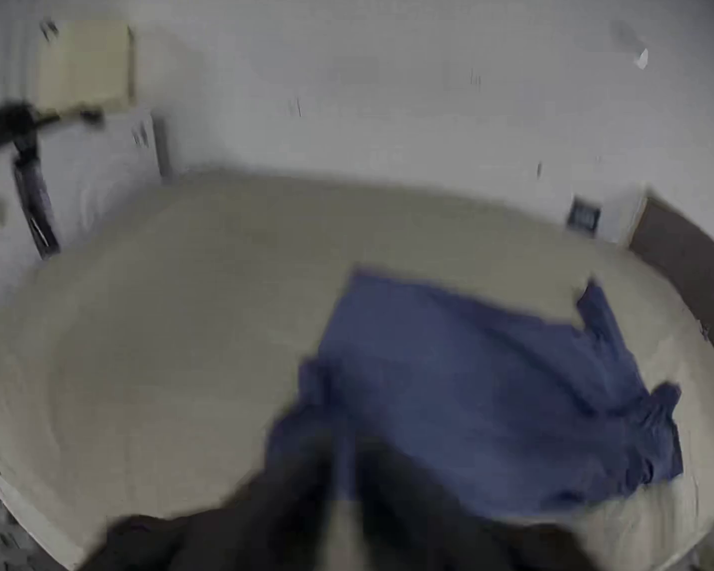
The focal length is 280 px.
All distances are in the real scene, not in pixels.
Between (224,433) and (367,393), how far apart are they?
151 mm

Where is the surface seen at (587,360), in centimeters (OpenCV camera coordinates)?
(35.0, 10.4, 32.6)

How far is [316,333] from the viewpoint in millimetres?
344

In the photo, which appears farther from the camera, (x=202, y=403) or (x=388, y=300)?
(x=388, y=300)

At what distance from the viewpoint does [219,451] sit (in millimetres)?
210

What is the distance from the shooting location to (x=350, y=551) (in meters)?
0.159

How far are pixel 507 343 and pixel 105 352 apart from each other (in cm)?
54.4

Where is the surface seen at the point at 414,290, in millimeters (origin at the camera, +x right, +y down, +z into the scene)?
(86, 7, 420)

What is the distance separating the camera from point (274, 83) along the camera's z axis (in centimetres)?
88.2

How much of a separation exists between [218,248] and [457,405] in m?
0.467

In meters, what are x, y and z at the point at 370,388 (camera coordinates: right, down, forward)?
(0.015, 0.109, 0.285)

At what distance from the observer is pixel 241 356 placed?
0.987 feet

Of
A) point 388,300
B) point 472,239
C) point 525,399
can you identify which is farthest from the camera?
point 472,239

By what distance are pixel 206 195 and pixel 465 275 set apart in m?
0.706

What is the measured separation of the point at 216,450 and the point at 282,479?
204 millimetres

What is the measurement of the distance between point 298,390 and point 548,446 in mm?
283

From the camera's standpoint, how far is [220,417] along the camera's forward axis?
0.781ft

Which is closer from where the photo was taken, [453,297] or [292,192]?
[453,297]

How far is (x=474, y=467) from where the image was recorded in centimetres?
21.6

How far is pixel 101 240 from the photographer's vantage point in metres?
0.487

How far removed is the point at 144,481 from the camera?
0.167 metres

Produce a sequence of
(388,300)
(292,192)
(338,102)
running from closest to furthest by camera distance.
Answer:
(388,300) < (292,192) < (338,102)
